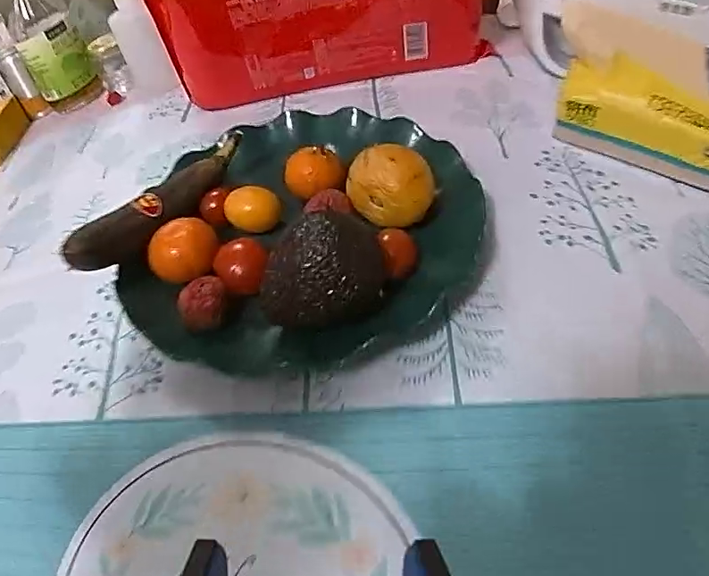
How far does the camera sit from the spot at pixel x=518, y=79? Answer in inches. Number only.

18.8

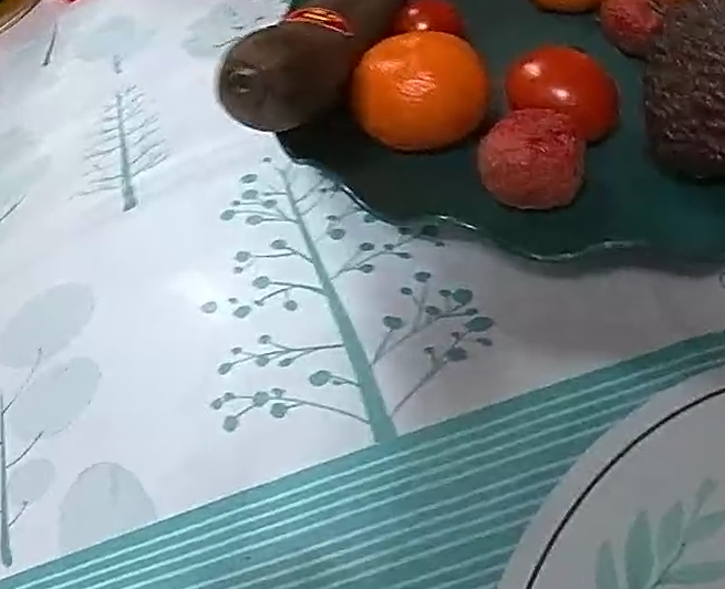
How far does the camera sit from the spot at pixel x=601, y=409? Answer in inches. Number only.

6.7

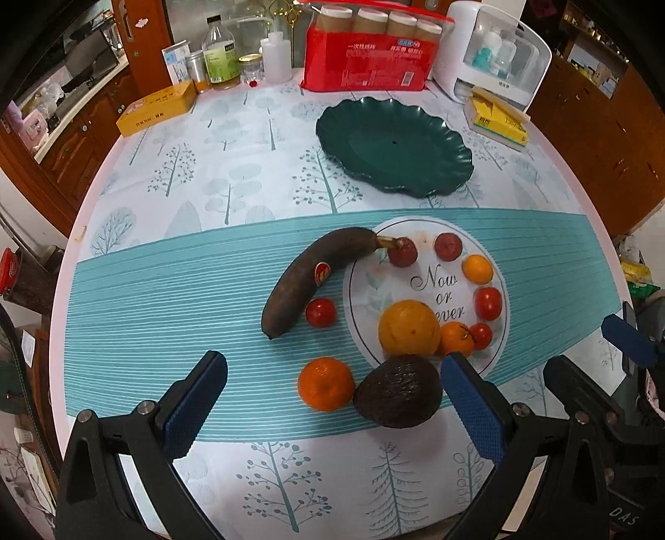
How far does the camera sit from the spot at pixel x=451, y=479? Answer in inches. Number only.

7.0

